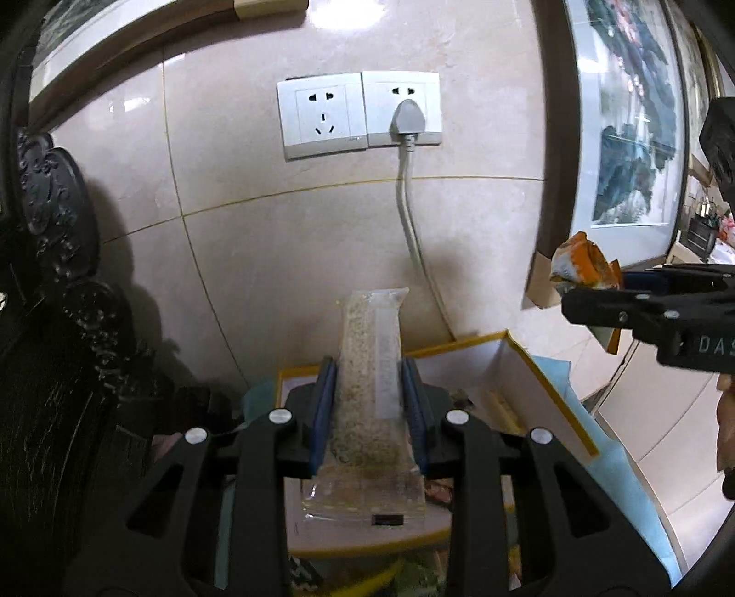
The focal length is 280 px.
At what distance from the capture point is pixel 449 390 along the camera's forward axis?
0.403 metres

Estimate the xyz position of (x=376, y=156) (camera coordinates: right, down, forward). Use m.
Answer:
(0.011, -0.144, 0.273)

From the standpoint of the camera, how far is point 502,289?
0.403 meters

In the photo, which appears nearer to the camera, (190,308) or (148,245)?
(148,245)

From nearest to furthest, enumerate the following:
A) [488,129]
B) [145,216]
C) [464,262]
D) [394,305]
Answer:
[394,305]
[145,216]
[488,129]
[464,262]

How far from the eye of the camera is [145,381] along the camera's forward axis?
0.856ft

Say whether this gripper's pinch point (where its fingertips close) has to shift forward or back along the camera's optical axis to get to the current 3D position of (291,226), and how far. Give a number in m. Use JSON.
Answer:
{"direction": "forward", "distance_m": 0.162}

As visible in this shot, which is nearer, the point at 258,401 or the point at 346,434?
the point at 346,434

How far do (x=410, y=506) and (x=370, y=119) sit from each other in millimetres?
302

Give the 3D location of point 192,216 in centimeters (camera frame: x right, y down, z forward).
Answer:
(-19.1, -8.4, 26.0)

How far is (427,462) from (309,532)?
309 millimetres

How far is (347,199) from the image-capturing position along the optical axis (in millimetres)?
292

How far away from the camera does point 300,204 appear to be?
0.930 feet

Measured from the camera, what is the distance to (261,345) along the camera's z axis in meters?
0.364

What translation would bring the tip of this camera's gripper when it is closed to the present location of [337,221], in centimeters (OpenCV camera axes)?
(-3.1, -11.3, 17.1)

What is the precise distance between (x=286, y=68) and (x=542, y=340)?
0.626m

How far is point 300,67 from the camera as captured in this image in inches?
8.18

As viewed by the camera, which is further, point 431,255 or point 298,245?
point 431,255

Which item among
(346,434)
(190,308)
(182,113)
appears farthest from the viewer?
(190,308)

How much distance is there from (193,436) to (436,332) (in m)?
0.389

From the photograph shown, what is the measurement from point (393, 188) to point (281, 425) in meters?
0.276

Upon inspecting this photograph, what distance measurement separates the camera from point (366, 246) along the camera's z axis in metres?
0.324

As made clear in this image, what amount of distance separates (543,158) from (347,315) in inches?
14.47

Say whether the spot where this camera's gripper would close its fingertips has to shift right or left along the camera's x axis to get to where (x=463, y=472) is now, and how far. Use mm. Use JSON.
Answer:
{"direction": "right", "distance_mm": 23}

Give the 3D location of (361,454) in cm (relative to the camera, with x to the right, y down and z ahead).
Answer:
(-0.2, 5.6, 8.7)

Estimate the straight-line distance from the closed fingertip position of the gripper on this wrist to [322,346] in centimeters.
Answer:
26.4

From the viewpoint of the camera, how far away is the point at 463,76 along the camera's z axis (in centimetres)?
23.7
